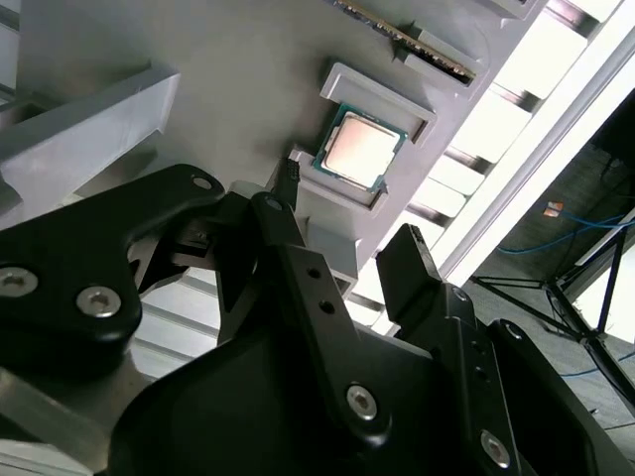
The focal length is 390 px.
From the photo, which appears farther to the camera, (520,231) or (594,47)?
(520,231)

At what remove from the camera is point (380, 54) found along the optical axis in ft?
0.618

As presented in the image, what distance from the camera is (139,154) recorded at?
0.725 ft

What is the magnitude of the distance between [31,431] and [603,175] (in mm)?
1375

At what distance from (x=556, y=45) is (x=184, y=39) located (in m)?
0.182

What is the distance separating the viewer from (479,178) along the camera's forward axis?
0.229 metres

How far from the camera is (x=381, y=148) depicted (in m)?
0.199

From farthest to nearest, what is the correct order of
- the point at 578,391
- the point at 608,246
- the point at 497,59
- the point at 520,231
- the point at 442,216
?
1. the point at 578,391
2. the point at 520,231
3. the point at 608,246
4. the point at 442,216
5. the point at 497,59

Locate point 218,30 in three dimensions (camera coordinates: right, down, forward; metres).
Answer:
(-0.047, -0.098, 0.186)

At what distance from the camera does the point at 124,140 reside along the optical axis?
169 mm

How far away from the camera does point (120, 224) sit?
8.1 centimetres

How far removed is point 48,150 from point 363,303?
21.8 centimetres

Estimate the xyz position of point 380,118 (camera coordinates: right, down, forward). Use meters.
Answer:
(0.032, -0.058, 0.195)

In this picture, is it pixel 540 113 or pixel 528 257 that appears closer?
pixel 540 113

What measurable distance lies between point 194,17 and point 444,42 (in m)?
0.115

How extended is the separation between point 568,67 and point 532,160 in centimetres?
4.9

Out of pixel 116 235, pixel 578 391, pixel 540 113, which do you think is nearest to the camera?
pixel 116 235

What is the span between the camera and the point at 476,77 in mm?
170

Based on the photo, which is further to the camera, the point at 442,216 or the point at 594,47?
the point at 442,216

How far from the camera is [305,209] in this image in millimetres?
235

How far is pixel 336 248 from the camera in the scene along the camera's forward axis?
228mm

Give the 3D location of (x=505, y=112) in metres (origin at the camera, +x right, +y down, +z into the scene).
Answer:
(0.101, -0.066, 0.208)

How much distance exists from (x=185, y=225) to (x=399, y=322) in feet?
0.243
